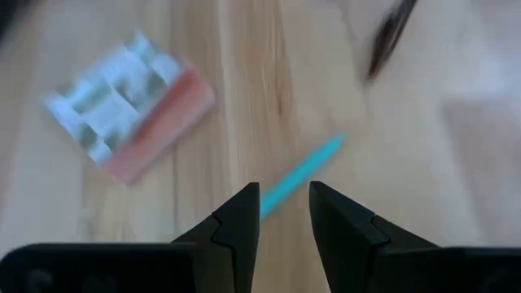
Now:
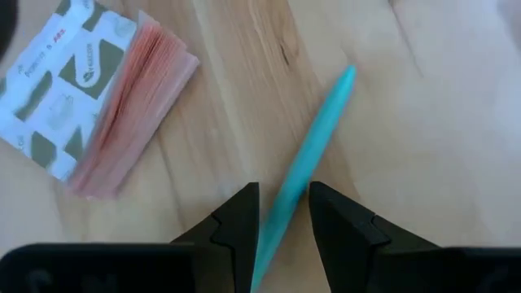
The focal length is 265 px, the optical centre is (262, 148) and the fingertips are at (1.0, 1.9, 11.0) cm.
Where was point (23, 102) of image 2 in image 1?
[81, 101]
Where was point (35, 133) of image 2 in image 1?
[85, 124]
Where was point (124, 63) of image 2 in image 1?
[164, 91]
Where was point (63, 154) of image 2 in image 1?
[102, 143]
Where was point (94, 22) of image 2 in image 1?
[150, 59]
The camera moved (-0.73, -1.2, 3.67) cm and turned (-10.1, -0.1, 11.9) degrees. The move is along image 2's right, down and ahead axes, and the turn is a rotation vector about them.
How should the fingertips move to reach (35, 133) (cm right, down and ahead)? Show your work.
Match in image 1: (85, 124)
Lens distortion: small
Corrected for the turn = (85, 124) rotated by (10.1, 0.1, -11.9) degrees = (76, 114)
Disparity in x = 76 - 35 = 41 px
Pixels from centre = 76 - 262 = -186 px
Depth = (focal length * move right - pixels from centre * move ahead) / disparity = (265 * (-0.73) - (-186) * 3.67) / 41 = (-193.45 - (-682.62)) / 41 = 489.17 / 41 = 11.9 cm
Right of the camera = (x - centre x) * depth / focal length = (35 - 262) * 11.9 / 265 = -10.2 cm
Down from the camera = (y - centre y) * depth / focal length = (133 - 148) * 11.9 / 265 = -0.7 cm
Offset = (right, down, depth) - fingertips = (-10.2, -0.7, 11.9) - (1.0, 1.9, 11.0) = (-11.2, -2.6, 0.9) cm
Would the fingertips close on that exact spot? no
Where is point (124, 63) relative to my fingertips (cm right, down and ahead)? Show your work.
Match in image 1: (164, 91)
Lens distortion: small
Corrected for the turn = (164, 91) rotated by (10.1, 0.1, -11.9) degrees = (145, 63)
Disparity in x = 145 - 124 = 21 px
Pixels from centre = 145 - 262 = -117 px
Depth = (focal length * move right - pixels from centre * move ahead) / disparity = (265 * (-0.73) - (-117) * 3.67) / 21 = (-193.45 - (-429.39)) / 21 = 235.94 / 21 = 11.2 cm
Right of the camera = (x - centre x) * depth / focal length = (124 - 262) * 11.2 / 265 = -5.8 cm
Down from the camera = (y - centre y) * depth / focal length = (63 - 148) * 11.2 / 265 = -3.6 cm
Offset = (right, down, depth) - fingertips = (-5.8, -3.6, 11.2) - (1.0, 1.9, 11.0) = (-6.8, -5.5, 0.2) cm
Would the fingertips close on that exact spot? no
